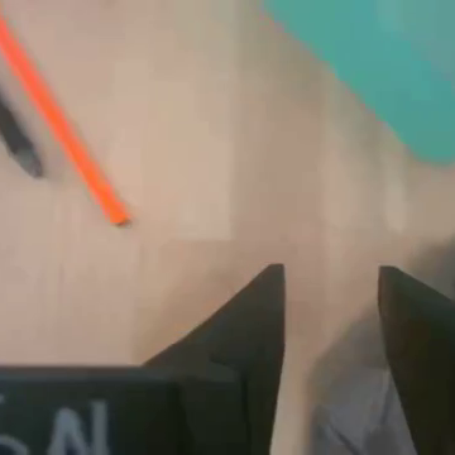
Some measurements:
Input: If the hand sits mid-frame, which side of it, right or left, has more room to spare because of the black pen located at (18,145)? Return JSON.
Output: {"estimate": "right"}
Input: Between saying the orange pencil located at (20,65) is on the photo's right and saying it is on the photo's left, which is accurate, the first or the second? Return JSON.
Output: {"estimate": "the second"}
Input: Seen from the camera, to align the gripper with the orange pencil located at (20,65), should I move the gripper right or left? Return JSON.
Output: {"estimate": "left"}
